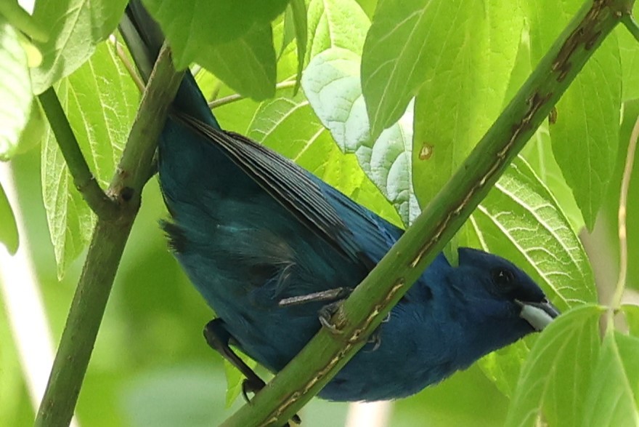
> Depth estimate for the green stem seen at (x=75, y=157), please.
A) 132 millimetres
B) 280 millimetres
B)
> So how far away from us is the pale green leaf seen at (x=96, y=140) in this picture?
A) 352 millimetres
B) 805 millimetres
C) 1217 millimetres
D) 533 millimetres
A)
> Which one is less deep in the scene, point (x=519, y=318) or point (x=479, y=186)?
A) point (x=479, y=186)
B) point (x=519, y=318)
A)
